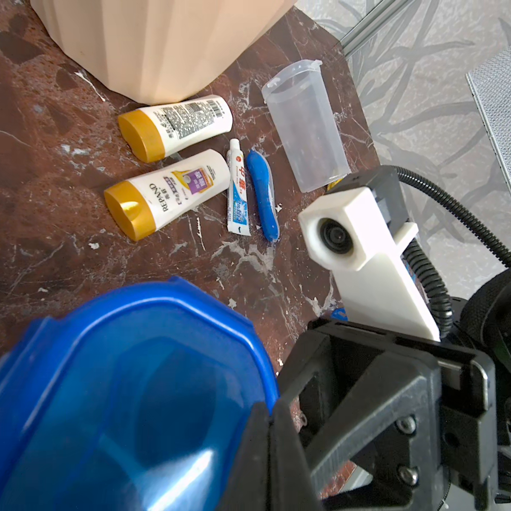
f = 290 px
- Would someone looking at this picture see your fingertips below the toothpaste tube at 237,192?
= yes
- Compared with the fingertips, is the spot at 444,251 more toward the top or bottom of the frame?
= top
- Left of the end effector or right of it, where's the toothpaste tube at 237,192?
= left
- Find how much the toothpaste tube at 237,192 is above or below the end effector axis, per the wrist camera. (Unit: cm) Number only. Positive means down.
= -0.4
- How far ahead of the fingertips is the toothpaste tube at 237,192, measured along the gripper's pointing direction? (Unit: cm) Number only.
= 24.4
